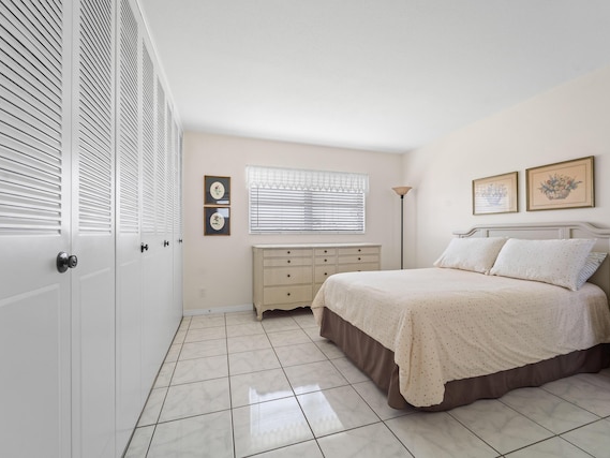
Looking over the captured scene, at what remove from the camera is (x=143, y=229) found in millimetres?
1811

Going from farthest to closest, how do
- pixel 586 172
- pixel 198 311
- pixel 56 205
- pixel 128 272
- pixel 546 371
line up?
pixel 198 311, pixel 586 172, pixel 546 371, pixel 128 272, pixel 56 205

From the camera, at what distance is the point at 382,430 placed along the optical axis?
1562 millimetres

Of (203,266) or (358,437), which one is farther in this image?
(203,266)

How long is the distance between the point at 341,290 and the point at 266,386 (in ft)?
3.18

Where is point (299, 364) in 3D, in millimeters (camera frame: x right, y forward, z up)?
(-41, 2367, -1143)

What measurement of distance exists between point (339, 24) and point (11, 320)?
2.17m

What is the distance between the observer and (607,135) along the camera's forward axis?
225cm

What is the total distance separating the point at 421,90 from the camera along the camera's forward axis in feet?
8.80

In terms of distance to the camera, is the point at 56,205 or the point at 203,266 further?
the point at 203,266

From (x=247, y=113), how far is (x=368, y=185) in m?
2.26

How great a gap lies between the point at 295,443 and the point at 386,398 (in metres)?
0.71

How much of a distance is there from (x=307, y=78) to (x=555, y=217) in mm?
2706

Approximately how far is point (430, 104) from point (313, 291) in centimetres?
261

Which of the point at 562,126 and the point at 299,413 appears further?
the point at 562,126

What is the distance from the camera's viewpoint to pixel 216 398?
1.90 metres

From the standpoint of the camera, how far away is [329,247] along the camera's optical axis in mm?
3813

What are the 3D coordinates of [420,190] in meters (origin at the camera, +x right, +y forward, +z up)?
(1.82, 4.33, 0.60)

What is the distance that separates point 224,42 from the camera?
2.05 metres

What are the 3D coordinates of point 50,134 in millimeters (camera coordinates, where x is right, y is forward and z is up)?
(-709, 805, 264)

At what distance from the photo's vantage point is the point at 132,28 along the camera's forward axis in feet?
5.32

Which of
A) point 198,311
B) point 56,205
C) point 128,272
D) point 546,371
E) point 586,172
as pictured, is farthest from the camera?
point 198,311

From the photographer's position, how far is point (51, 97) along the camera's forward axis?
810mm
